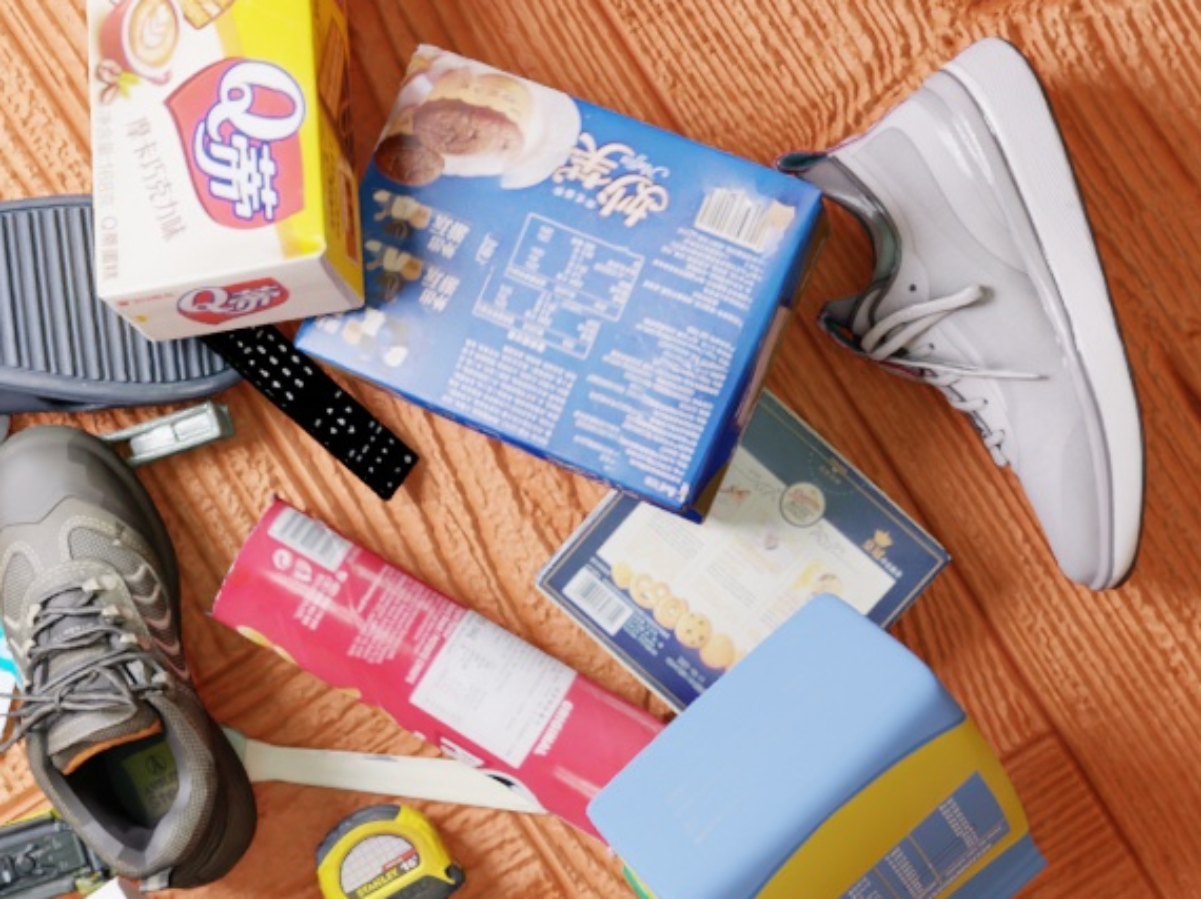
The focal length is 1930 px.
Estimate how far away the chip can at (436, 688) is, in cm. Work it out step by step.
Edge pixels: (238, 551), (617, 772)
Actual size across the line of sight ~ 21.4 cm
Apparent size = sqrt((617 - 238)**2 + (772 - 551)**2) = 439 px
Depth = focal length * actual size / apparent size = 1930 * 21.4 / 439 = 94.1 cm
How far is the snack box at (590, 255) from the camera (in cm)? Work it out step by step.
Edge pixels: (359, 187), (770, 357)
Actual size across the line of sight ~ 20.7 cm
Apparent size = sqrt((770 - 359)**2 + (357 - 187)**2) = 445 px
Depth = focal length * actual size / apparent size = 1930 * 20.7 / 445 = 89.8 cm
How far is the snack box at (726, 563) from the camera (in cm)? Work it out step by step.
Edge pixels: (845, 458), (639, 681)
Actual size across the line of sight ~ 14.8 cm
Apparent size = sqrt((845 - 639)**2 + (681 - 458)**2) = 304 px
Depth = focal length * actual size / apparent size = 1930 * 14.8 / 304 = 94.0 cm
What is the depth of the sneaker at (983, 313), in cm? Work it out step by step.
Edge pixels: (955, 56), (1112, 588)
Actual size across the line of sight ~ 26.3 cm
Apparent size = sqrt((1112 - 955)**2 + (588 - 56)**2) = 555 px
Depth = focal length * actual size / apparent size = 1930 * 26.3 / 555 = 91.5 cm
